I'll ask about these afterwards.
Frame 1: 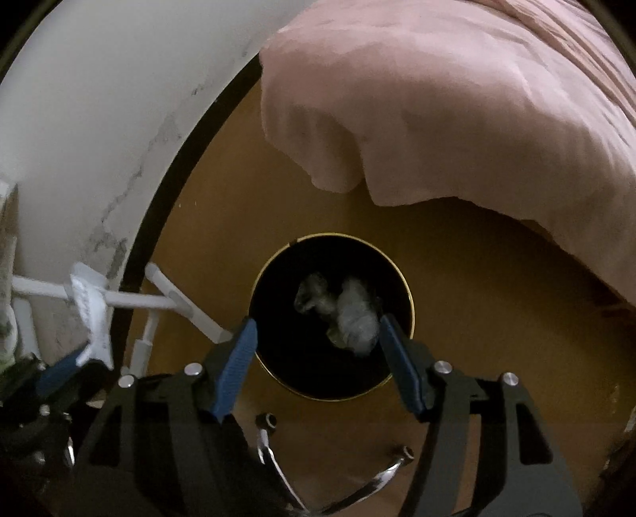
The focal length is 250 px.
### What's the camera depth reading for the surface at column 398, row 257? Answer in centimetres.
52.8cm.

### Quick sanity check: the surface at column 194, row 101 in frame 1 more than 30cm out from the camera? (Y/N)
Y.

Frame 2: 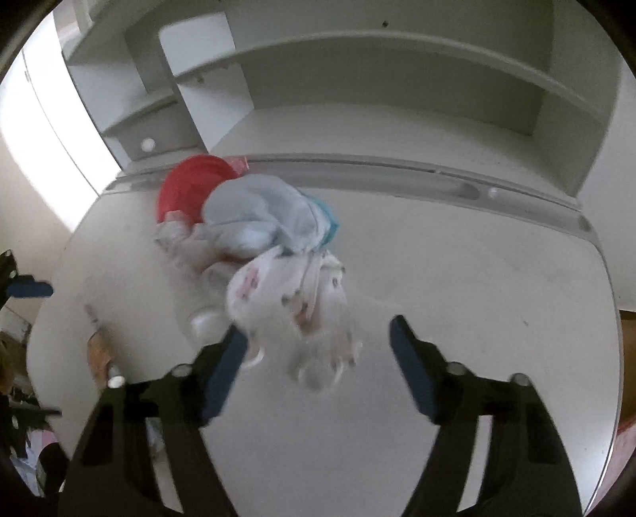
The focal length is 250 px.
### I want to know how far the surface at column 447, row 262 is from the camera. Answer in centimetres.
15.0cm.

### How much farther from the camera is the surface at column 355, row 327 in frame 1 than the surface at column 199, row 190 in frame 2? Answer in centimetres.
26.8cm.

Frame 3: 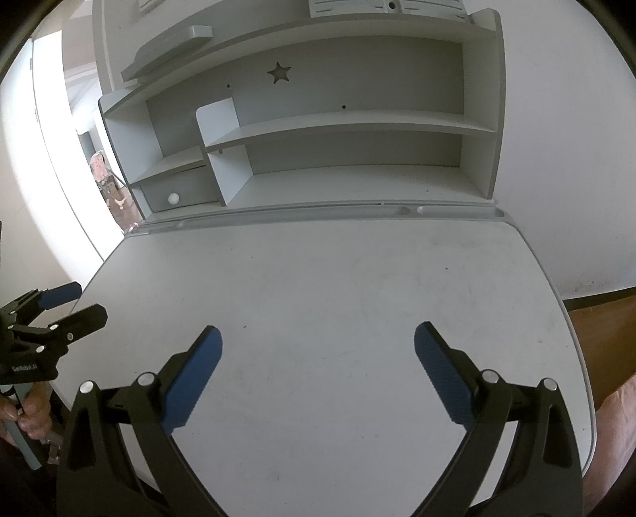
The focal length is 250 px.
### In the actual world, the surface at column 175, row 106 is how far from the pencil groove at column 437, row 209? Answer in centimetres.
59.2cm.

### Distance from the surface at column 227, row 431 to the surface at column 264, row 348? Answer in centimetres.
8.4cm.

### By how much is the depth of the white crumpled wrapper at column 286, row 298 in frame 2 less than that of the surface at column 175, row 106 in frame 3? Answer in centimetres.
29.3cm.

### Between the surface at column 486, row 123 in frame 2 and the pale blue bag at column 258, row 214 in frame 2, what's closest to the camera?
The pale blue bag at column 258, row 214 in frame 2.

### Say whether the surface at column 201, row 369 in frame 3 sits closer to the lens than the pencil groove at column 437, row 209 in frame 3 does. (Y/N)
Y.

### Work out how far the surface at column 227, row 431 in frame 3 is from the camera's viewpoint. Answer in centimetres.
14.9cm.

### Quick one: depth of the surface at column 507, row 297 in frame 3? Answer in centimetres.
19.9cm.

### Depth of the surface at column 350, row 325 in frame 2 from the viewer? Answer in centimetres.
13.8cm.

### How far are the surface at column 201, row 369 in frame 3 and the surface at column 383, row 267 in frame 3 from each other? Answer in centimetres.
21.6cm.

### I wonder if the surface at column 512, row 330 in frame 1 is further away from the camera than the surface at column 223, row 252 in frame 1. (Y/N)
N.

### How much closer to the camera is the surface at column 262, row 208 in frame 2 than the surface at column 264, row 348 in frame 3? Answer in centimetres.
8.4cm.

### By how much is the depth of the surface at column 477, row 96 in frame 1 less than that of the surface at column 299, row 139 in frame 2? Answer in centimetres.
12.0cm.

